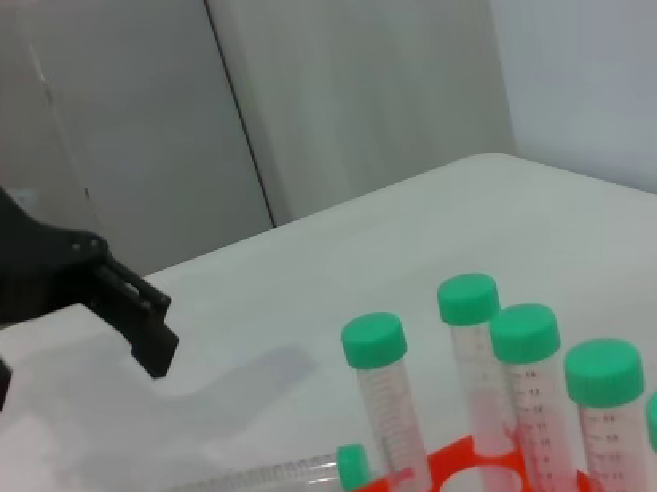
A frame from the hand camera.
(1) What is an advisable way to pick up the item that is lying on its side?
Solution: Grip it gently around its body.
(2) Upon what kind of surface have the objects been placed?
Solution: The objects are on a plain white tabletop.
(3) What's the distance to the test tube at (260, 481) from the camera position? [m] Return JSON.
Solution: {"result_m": 0.47}
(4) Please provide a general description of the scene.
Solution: Several clear plastic tubes with green caps stand in a red rack at the lower right, while another lies on its side nearby on a white table. A black gripper finger extends into view from the left. Plain grey and white panels are visible in the background.
